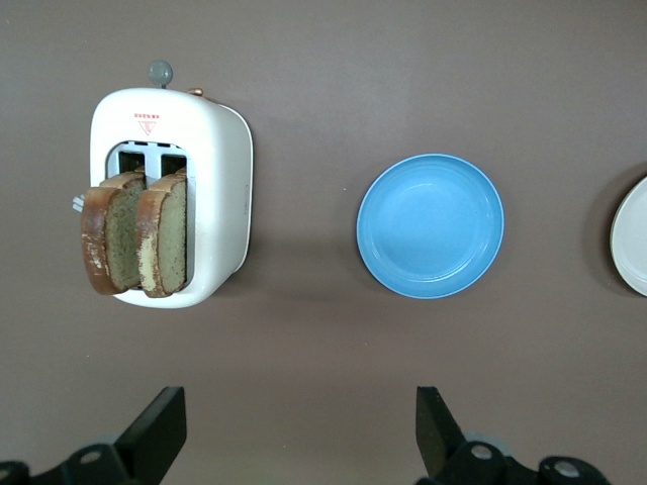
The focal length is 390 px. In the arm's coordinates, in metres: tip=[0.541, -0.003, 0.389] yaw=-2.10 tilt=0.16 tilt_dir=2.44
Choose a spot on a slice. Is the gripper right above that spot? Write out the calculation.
Slice: pixel (108, 212)
Going straight down, the gripper lands at: (327, 222)
Error right in the image ≈ -0.175 m
Error up in the image ≈ 0.052 m
Image right, in the arm's axes = (cos(yaw), sin(yaw)) = (cos(-2.10), sin(-2.10)) = (-0.505, -0.863)
Image up, in the arm's axes = (-sin(yaw), cos(yaw)) = (0.863, -0.505)
Move = error right × image right + error up × image up = -0.175 × (-0.505, -0.863) + 0.052 × (0.863, -0.505) = (0.133, 0.125) m
Target = tip + move = (0.541, -0.003) + (0.133, 0.125) = (0.674, 0.122) m
Length of the move = √(0.133² + 0.125²) = 0.183 m
Lined up (within 0.02 m)? 0.183 ≥ 0.02, so no
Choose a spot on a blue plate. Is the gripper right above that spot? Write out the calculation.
Blue plate: pixel (430, 219)
Going straight down, the gripper lands at: (327, 222)
Error right in the image ≈ 0.144 m
Error up in the image ≈ 0.002 m
Image right, in the arm's axes = (cos(yaw), sin(yaw)) = (cos(-2.10), sin(-2.10)) = (-0.505, -0.863)
Image up, in the arm's axes = (-sin(yaw), cos(yaw)) = (0.863, -0.505)
Move = error right × image right + error up × image up = 0.144 × (-0.505, -0.863) + 0.002 × (0.863, -0.505) = (-0.071, -0.125) m
Target = tip + move = (0.541, -0.003) + (-0.071, -0.125) = (0.470, -0.128) m
Length of the move = √((-0.071)² + (-0.125)²) = 0.144 m
Lined up (within 0.02 m)? 0.144 ≥ 0.02, so no
